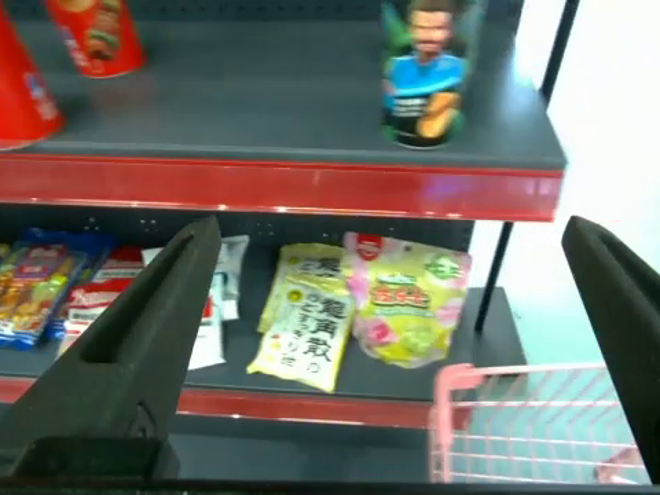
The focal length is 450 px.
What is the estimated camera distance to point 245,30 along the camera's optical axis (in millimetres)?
553

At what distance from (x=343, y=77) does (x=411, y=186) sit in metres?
0.17

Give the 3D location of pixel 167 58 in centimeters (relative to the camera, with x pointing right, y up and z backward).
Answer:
(-17.5, 20.4, -49.9)

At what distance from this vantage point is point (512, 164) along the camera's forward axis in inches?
13.16

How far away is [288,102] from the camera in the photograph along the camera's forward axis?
41.5 cm

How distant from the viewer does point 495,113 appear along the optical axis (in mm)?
377

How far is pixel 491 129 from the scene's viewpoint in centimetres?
36.1

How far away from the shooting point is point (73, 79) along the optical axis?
18.62 inches

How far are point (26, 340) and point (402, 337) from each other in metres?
0.58

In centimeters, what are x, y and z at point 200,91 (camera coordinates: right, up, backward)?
(-12.3, 14.8, -43.8)

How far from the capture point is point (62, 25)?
0.44 meters

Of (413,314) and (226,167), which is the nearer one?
(226,167)

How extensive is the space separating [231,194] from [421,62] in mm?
176

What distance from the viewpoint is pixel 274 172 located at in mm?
357

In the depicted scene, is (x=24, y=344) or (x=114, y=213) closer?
(x=24, y=344)

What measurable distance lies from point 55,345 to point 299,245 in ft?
1.39

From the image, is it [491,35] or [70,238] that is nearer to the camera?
[491,35]
